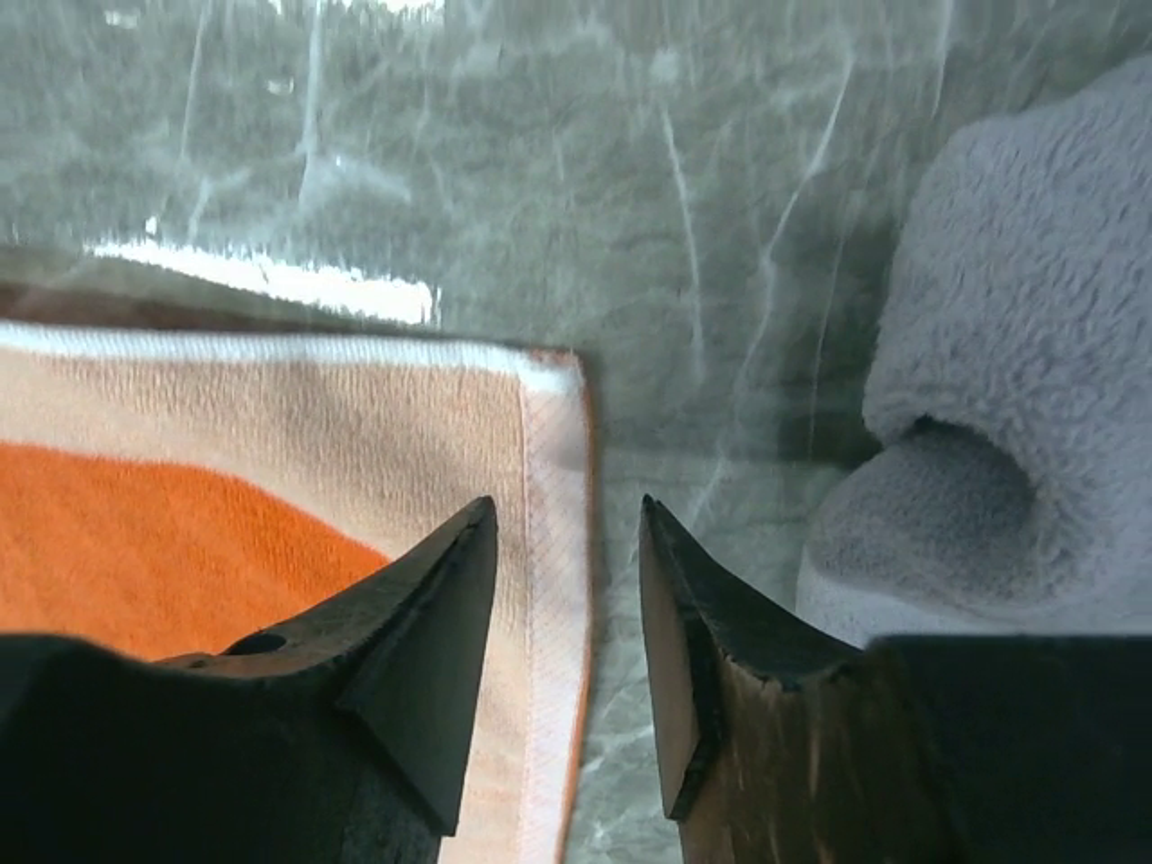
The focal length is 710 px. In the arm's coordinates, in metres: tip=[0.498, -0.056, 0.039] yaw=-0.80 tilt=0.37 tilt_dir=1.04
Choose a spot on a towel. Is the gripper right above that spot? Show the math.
Towel: pixel (998, 517)
Where the gripper would land: (578, 456)
Offset right in the image ≈ 0.067 m
Offset up in the image ≈ 0.030 m (as if seen from straight overhead; perspective puts the point's pixel below the landing spot)
Image right, in the arm's axes = (cos(yaw), sin(yaw)) = (cos(-0.80), sin(-0.80)) = (0.697, -0.717)
Image up, in the arm's axes = (-sin(yaw), cos(yaw)) = (0.717, 0.697)
Move = offset right × image right + offset up × image up = 0.067 × (0.697, -0.717) + 0.030 × (0.717, 0.697) = (0.068, -0.027) m
New position = tip + move = (0.498, -0.056) + (0.068, -0.027) = (0.566, -0.083) m
Length of the move = √(0.068² + (-0.027)²) = 0.073 m
Lined up (within 0.02 m)? 0.073 ≥ 0.02, so no
